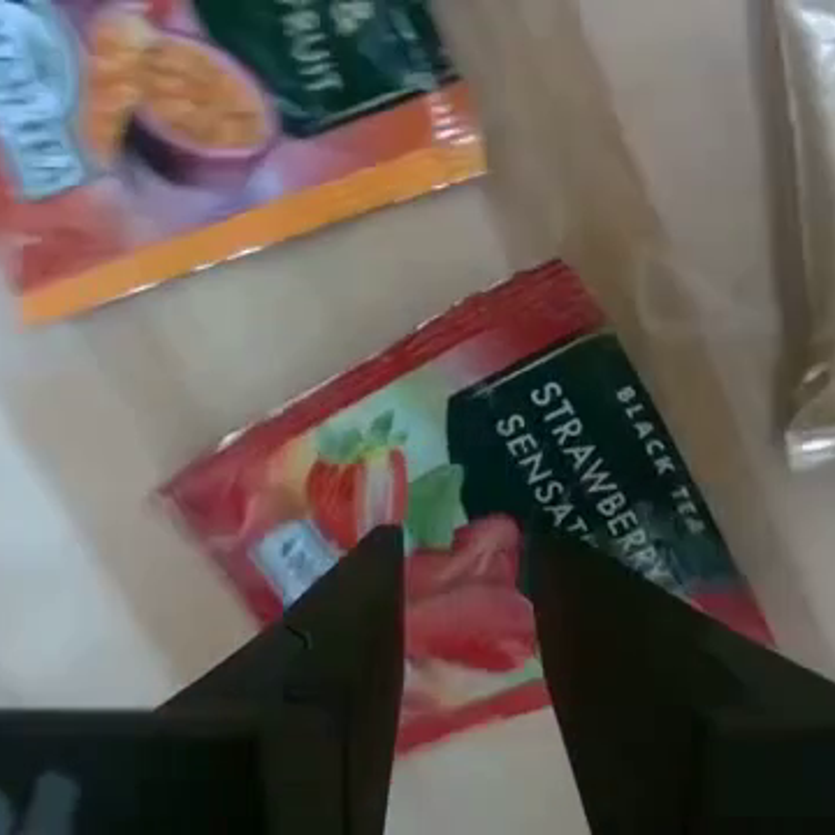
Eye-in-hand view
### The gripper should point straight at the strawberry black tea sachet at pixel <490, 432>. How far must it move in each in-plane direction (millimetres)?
3 right, then 18 up

